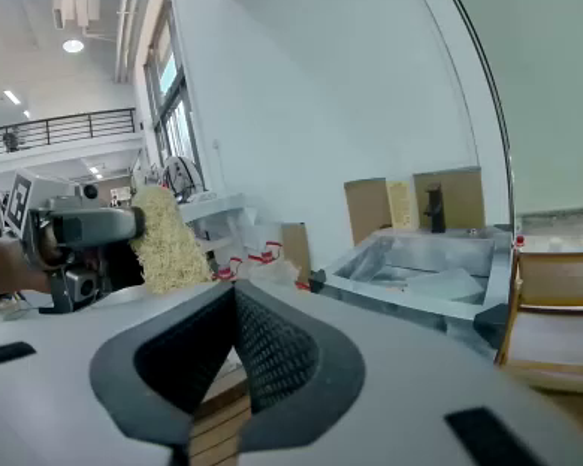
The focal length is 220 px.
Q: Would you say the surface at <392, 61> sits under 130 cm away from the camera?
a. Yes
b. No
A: a.
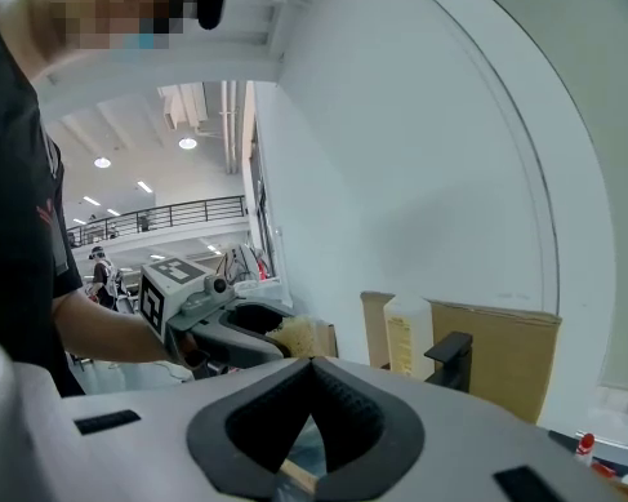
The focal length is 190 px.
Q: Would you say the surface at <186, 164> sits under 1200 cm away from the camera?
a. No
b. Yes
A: b.
